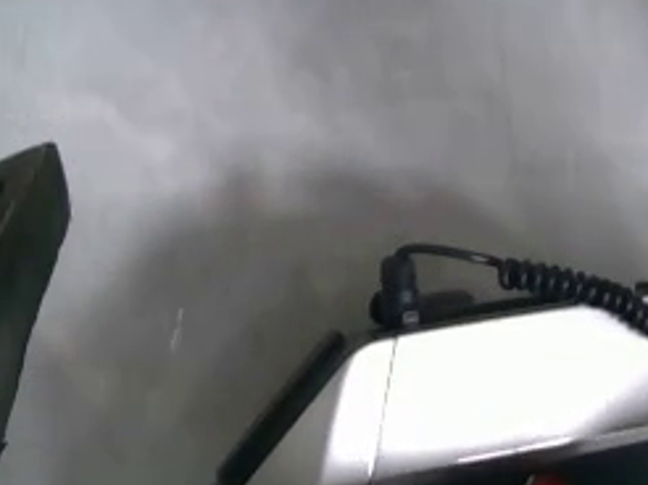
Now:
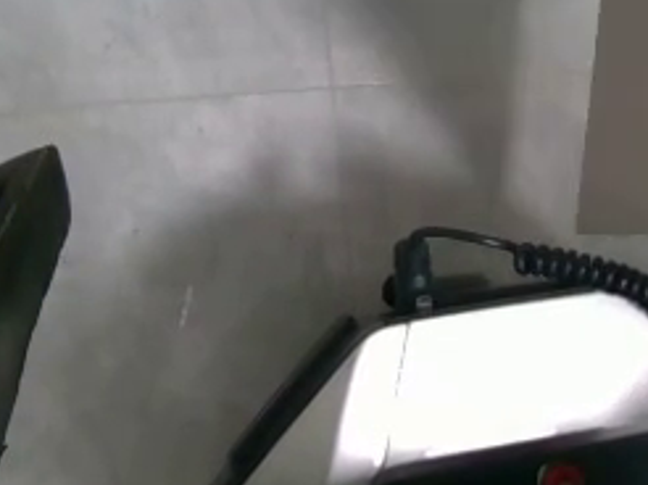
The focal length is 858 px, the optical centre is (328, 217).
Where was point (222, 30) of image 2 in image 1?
[417, 110]
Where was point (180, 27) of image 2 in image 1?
[379, 108]
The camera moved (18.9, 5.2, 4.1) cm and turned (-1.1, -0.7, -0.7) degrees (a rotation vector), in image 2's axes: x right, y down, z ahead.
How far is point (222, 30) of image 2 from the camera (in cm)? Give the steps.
In image 1: (417, 110)
Lens distortion: small
Without the rotation = (417, 110) rotated by (1.1, 0.7, 0.7) degrees = (429, 94)
Shift in x = 429 - 222 = 207 px
Pixels from centre = 429 - 328 = 101 px
Depth = (focal length × move right - pixels from centre × move ahead) / shift = (858 × 18.9 - 101 × 4.1) / 207 = (16216.2 - 414.1) / 207 = 15802.1 / 207 = 76.3 cm
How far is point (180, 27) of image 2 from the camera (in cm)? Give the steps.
In image 1: (379, 108)
Lens distortion: small
Without the rotation = (379, 108) rotated by (1.1, 0.7, 0.7) degrees = (391, 92)
Shift in x = 391 - 180 = 211 px
Pixels from centre = 391 - 328 = 63 px
Depth = (focal length × move right - pixels from centre × move ahead) / shift = (858 × 18.9 - 63 × 4.1) / 211 = (16216.2 - 258.3) / 211 = 15957.9 / 211 = 75.6 cm
